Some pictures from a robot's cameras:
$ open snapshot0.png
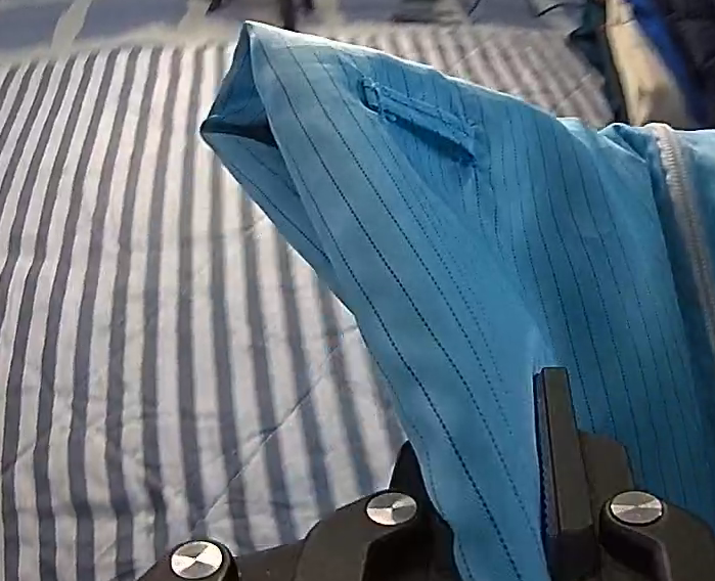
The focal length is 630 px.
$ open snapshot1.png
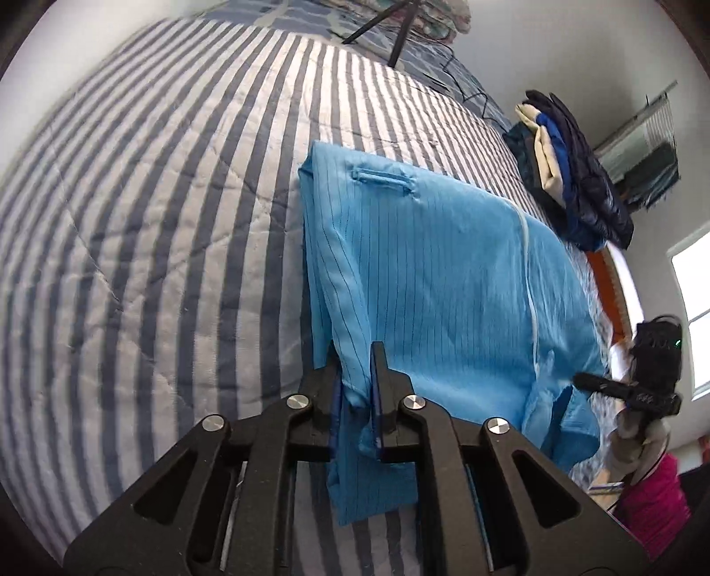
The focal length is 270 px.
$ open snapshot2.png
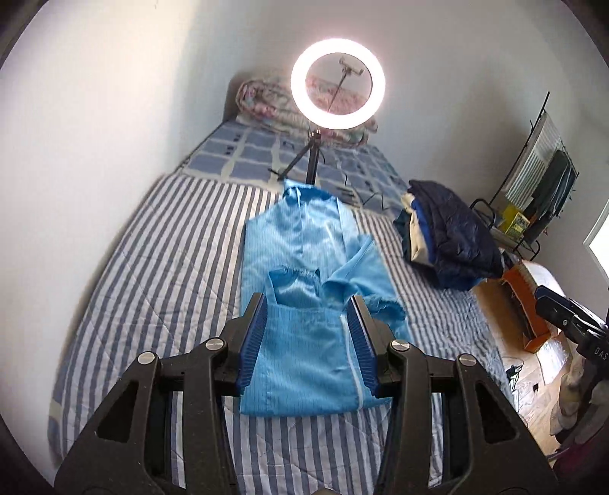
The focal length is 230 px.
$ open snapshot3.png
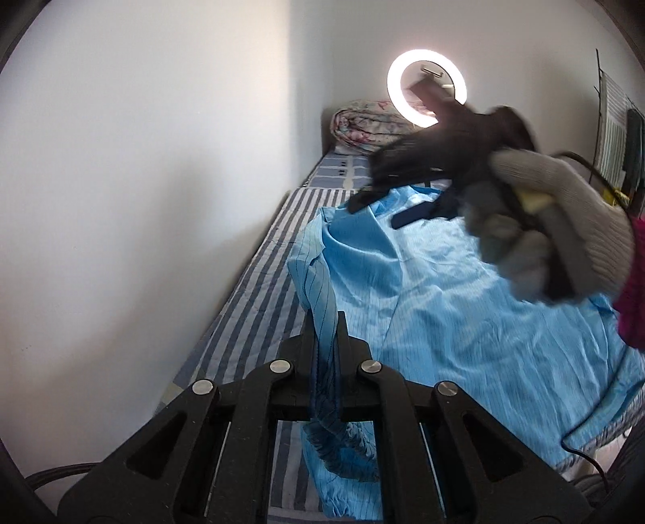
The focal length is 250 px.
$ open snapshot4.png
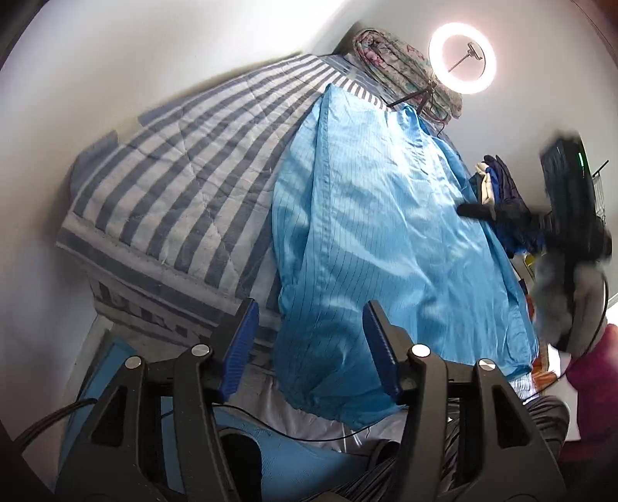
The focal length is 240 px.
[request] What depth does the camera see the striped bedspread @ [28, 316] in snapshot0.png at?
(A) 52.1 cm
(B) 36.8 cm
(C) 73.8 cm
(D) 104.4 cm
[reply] (B) 36.8 cm
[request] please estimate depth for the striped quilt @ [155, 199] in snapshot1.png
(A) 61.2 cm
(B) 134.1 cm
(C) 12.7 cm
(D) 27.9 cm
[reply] (C) 12.7 cm
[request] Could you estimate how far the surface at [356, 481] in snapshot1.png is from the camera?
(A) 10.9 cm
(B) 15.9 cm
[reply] (A) 10.9 cm
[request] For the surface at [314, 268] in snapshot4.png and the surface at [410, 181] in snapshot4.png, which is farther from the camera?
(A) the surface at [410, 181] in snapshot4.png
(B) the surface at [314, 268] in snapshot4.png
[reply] (A) the surface at [410, 181] in snapshot4.png
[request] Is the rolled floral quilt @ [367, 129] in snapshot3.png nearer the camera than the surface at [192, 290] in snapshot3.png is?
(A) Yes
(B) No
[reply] (B) No
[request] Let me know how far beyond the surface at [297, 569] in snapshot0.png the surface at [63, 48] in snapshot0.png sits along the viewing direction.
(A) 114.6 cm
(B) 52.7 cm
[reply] (B) 52.7 cm
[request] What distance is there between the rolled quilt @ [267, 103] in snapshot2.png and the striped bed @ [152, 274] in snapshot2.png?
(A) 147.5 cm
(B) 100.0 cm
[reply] (B) 100.0 cm
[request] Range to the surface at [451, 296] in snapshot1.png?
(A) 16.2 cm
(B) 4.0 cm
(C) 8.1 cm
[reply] (A) 16.2 cm
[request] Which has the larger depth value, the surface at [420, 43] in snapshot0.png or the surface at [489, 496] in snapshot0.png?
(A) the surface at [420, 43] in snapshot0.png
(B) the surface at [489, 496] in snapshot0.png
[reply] (A) the surface at [420, 43] in snapshot0.png
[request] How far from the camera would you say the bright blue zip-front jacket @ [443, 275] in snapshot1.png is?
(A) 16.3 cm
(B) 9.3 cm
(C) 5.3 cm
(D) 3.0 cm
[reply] (A) 16.3 cm
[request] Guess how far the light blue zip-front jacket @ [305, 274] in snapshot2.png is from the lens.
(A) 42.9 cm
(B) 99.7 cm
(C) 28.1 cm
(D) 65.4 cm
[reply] (A) 42.9 cm
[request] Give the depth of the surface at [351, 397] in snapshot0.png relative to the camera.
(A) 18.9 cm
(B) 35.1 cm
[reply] (B) 35.1 cm
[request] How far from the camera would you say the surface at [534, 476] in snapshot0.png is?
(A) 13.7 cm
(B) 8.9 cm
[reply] (B) 8.9 cm
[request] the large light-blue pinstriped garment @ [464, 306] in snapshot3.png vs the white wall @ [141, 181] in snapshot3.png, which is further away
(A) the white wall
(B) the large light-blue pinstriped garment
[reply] (B) the large light-blue pinstriped garment
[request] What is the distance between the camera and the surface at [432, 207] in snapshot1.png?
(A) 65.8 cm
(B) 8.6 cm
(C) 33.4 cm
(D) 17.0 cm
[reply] (D) 17.0 cm
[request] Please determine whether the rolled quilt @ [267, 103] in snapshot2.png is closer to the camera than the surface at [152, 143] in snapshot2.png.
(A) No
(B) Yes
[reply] (A) No
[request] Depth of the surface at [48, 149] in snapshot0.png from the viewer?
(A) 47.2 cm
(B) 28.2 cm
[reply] (A) 47.2 cm
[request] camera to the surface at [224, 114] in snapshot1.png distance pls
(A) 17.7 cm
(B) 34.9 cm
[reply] (A) 17.7 cm
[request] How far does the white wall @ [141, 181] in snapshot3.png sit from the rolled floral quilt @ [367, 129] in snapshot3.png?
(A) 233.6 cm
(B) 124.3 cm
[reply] (B) 124.3 cm
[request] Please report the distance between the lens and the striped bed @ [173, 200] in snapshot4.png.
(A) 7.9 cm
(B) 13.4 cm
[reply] (B) 13.4 cm
